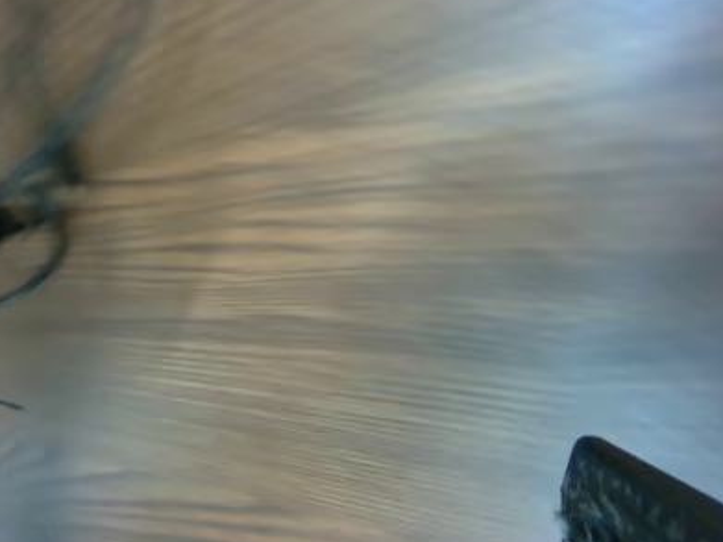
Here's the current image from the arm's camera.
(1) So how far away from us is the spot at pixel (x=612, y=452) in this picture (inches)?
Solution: 3.7 inches
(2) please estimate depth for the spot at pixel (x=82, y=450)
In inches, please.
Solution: 13.9 inches
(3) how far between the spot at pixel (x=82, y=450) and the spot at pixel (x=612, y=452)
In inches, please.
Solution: 13.5 inches
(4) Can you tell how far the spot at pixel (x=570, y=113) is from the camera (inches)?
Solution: 6.7 inches
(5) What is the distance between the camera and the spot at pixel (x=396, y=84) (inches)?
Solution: 7.4 inches
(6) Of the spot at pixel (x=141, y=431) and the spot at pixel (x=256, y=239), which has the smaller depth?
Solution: the spot at pixel (x=256, y=239)
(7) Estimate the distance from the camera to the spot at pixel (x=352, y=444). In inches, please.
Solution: 9.6 inches
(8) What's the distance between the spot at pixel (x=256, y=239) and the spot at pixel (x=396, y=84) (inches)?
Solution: 3.3 inches
